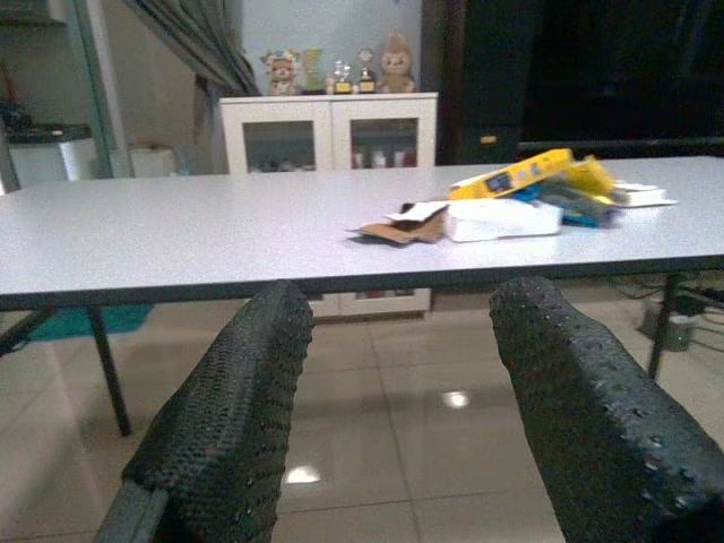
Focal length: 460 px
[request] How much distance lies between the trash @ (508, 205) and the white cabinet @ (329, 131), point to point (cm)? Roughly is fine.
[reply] 100cm
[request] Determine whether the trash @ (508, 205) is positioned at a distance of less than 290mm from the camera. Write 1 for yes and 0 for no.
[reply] 0
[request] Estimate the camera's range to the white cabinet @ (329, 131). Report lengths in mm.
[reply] 1477mm
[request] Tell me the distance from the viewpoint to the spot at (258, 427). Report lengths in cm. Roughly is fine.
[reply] 7cm
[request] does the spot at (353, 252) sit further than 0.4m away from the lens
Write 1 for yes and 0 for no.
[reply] 1
